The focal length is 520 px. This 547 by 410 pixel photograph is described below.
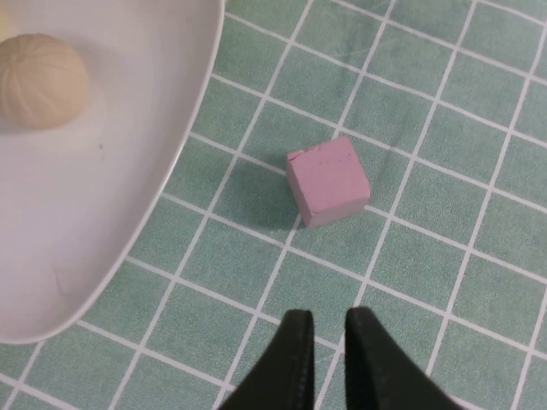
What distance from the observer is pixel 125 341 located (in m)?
0.286

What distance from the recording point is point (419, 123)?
0.320m

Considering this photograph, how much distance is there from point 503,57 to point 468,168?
0.082 m

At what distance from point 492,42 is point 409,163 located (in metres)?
0.104

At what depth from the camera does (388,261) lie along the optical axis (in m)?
0.296

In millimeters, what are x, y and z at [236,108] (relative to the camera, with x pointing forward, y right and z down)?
(323, -23, -60)

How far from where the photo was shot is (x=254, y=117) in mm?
321

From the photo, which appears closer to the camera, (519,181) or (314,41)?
(519,181)

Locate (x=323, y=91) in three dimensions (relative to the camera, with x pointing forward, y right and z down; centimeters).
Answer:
(32.6, 3.2, -7.2)

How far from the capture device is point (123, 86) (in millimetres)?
317

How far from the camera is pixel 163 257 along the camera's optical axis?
0.298 meters

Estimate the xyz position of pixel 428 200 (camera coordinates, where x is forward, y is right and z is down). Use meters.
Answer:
(0.306, 0.093, -0.003)

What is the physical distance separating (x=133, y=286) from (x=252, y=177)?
0.301 ft

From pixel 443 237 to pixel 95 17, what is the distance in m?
0.247

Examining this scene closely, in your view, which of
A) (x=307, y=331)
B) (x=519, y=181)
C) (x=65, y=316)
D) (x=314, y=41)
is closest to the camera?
(x=307, y=331)

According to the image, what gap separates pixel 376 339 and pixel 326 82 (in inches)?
9.99

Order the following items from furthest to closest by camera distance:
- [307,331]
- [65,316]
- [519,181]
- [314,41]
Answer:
[314,41] > [519,181] > [65,316] > [307,331]

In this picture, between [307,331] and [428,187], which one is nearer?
[307,331]

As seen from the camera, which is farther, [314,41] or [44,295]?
[314,41]

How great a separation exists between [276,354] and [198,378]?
0.666ft

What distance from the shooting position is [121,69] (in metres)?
0.319

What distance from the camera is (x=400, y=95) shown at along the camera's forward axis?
325 millimetres

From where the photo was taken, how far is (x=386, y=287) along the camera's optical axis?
292mm
